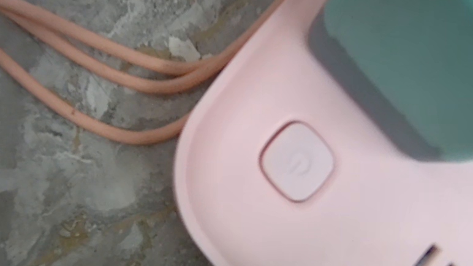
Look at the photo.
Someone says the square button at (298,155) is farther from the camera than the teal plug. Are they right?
yes

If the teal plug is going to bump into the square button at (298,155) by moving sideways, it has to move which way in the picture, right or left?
left

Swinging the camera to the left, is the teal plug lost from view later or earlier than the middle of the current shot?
earlier

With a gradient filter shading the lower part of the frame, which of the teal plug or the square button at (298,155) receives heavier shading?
the square button

